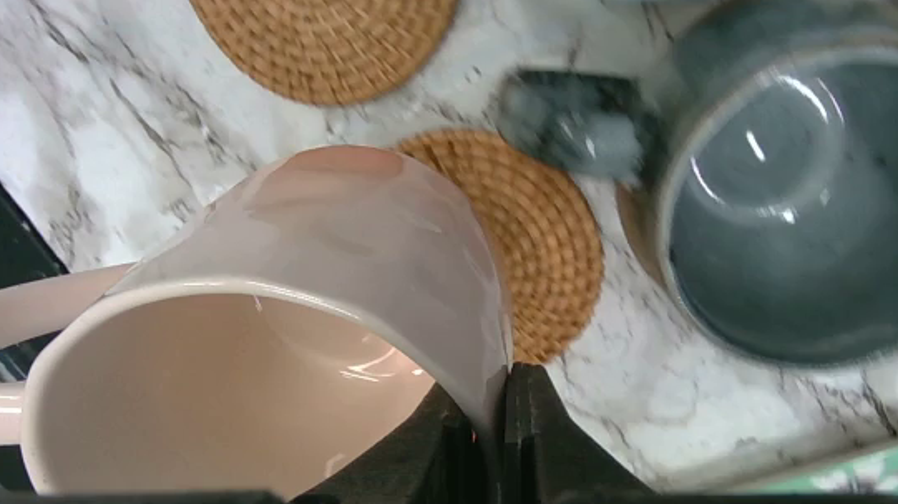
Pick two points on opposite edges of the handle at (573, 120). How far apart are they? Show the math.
Physical size ≈ 4.1 cm
Edge pixels: (496, 109), (660, 134)
Apparent size = √((660 − 496)² + (134 − 109)²) = 166 px
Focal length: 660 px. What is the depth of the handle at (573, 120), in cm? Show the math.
Distance from the camera = focal length × physical size ÷ apparent size = 660 × 4.1 ÷ 166 = 16.3 cm
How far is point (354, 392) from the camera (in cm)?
18.2
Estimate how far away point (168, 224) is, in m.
0.274
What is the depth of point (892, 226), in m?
0.194
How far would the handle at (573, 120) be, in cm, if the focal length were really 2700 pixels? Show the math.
Distance from the camera = focal length × physical size ÷ apparent size = 2700 × 4.1 ÷ 166 = 66.7 cm
